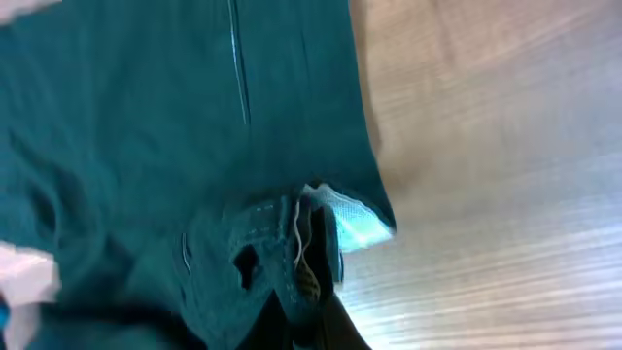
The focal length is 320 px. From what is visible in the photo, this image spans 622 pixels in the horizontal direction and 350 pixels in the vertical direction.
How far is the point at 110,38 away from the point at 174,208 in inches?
7.19

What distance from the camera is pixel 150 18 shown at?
11.48 inches

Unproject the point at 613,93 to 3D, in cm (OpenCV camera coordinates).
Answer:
(17.2, -4.5, 17.6)

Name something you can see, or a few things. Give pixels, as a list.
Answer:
- light inner label (355,224)

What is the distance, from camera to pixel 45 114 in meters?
0.365

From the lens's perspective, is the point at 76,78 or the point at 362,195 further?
the point at 76,78

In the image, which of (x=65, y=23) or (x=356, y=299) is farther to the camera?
(x=65, y=23)

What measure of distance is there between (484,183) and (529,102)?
0.182 ft

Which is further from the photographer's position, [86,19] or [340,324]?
[86,19]

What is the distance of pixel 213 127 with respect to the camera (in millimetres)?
279

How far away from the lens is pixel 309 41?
23.8 centimetres

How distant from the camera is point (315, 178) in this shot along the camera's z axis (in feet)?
0.798

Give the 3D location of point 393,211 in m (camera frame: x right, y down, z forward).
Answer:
(0.062, 0.027, 0.228)

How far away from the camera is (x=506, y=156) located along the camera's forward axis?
0.198 metres

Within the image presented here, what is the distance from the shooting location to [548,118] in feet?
0.618

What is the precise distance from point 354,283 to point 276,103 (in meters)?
0.154

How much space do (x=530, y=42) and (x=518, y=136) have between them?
0.057 m

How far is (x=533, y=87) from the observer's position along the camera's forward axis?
0.623 feet
